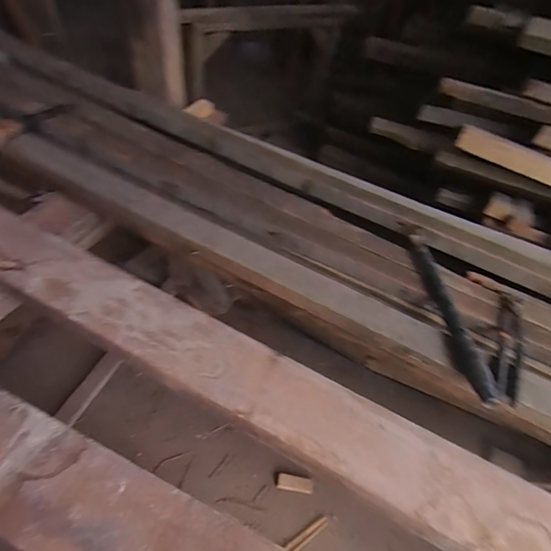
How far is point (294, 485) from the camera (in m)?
1.171
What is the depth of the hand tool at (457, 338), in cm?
62.5
